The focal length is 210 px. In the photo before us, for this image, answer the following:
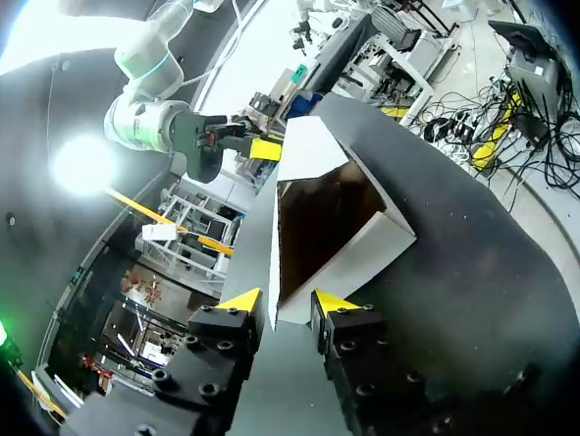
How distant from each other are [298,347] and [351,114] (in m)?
0.35

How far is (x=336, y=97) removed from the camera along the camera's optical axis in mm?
462

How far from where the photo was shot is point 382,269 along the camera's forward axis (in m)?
0.14

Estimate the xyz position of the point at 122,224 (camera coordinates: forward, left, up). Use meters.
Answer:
(3.132, 3.332, -0.141)

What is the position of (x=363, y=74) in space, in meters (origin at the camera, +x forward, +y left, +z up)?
(1.726, -0.791, 1.533)

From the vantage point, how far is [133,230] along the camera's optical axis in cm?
325.7

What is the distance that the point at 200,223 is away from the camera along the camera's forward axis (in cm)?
384.3

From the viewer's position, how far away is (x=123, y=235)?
302.5 centimetres

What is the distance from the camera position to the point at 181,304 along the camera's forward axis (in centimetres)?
332.1

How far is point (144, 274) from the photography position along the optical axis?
9.161 feet

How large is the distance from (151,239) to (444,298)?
1344 mm

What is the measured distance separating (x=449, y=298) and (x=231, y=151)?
5.52 m

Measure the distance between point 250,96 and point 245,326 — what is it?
503.3 centimetres

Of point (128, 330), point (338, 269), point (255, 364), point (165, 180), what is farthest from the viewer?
point (165, 180)

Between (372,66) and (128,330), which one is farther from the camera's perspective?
(128,330)

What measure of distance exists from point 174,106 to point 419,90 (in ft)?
5.49

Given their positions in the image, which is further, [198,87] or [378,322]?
[198,87]

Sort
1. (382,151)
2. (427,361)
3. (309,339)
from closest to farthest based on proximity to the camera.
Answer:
(427,361), (309,339), (382,151)

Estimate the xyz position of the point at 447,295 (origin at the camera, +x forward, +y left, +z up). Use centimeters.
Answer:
(8.4, -8.6, -4.3)

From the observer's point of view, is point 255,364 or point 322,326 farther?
point 255,364

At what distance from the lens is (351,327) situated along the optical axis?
2.86 inches

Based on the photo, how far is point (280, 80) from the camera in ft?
12.71

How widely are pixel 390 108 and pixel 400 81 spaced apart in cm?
30.0
